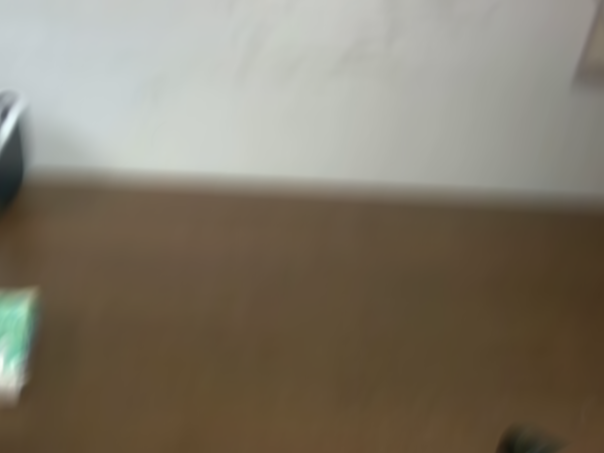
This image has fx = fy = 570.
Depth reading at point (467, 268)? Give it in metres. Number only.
0.519
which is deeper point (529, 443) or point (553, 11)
point (553, 11)
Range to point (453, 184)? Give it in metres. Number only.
0.662
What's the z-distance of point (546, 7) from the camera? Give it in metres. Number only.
0.587
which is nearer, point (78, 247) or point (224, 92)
point (78, 247)
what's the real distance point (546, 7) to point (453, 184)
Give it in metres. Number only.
0.188
